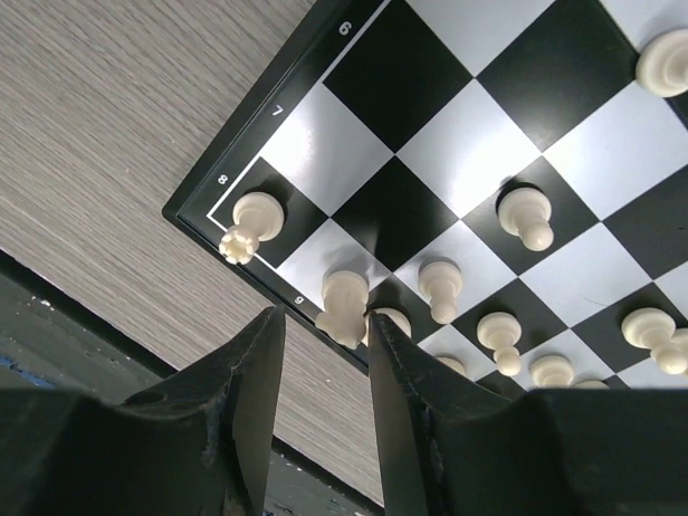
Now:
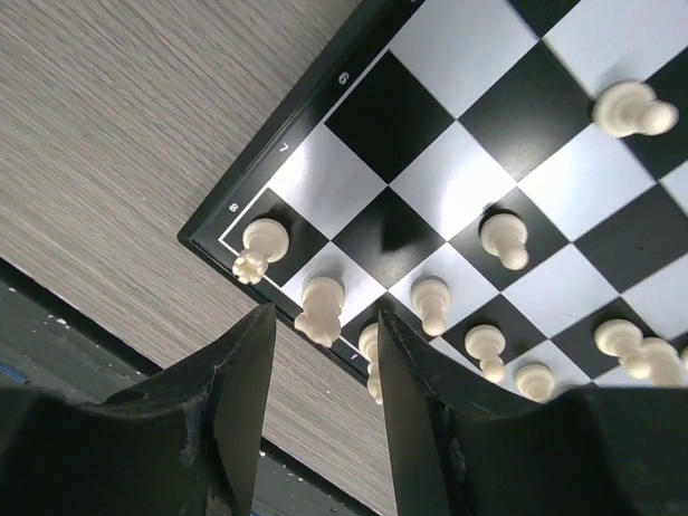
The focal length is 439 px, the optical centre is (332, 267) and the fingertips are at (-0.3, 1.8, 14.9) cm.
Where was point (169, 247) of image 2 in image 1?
[155, 224]
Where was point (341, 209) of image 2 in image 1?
[341, 182]
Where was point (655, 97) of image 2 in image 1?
out of view
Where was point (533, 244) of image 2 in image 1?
[558, 222]
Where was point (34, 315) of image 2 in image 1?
[16, 296]
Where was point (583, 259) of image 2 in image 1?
[613, 240]
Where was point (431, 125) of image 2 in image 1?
[445, 84]
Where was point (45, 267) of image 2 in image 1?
[25, 245]
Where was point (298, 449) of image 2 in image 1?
[297, 439]
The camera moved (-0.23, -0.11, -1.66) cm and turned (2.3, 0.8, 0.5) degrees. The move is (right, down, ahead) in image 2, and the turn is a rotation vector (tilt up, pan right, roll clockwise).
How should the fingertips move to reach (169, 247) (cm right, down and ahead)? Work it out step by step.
Same point in image 1: (155, 224)
Lens distortion: small
With the camera's turn undone = (155, 224) rotated by (-2.3, -0.8, -0.5) degrees = (148, 243)
Shift in x = 148 - 169 = -21 px
Pixels from centre = 148 - 332 = -184 px
Depth = (focal length * move right - pixels from centre * move ahead) / shift = (439 * (-0.23) - (-184) * (-1.66)) / (-21) = (-100.97 - 305.44) / (-21) = -406.41 / (-21) = 19.4 cm
Right of the camera = (x - centre x) * depth / focal length = (169 - 332) * 19.4 / 439 = -7.2 cm
Down from the camera = (y - centre y) * depth / focal length = (247 - 267) * 19.4 / 439 = -0.9 cm
From the fingertips = (right, down, depth) - fingertips = (-7.2, -0.9, 19.4) - (-0.3, 1.8, 14.9) = (-6.9, -2.7, 4.5) cm
Is that point where the fingertips would close? no
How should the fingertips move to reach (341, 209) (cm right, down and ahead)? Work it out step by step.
Same point in image 1: (341, 182)
Lens distortion: small
With the camera's turn undone = (341, 182) rotated by (-2.3, -0.8, -0.5) degrees = (334, 200)
Shift in y = 200 - 209 = -9 px, too small to triangulate
Depth by eye ~ 16.4 cm
Right of the camera = (x - centre x) * depth / focal length = (341 - 332) * 16.4 / 439 = 0.3 cm
Down from the camera = (y - centre y) * depth / focal length = (209 - 267) * 16.4 / 439 = -2.2 cm
From the fingertips = (right, down, depth) - fingertips = (0.3, -2.2, 16.4) - (-0.3, 1.8, 14.9) = (0.6, -4.0, 1.5) cm
Is that point where the fingertips would close? no
